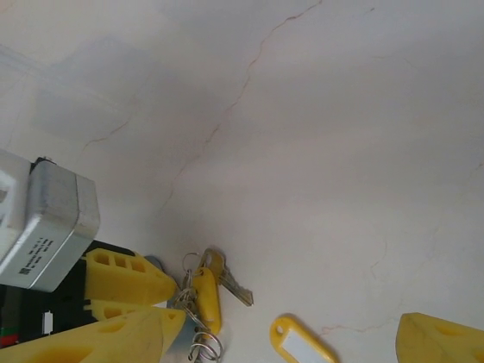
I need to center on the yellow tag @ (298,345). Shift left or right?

Right.

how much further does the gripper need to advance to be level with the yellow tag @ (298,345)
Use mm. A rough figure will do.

71 millimetres.

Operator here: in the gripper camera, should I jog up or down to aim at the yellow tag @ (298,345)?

Down.

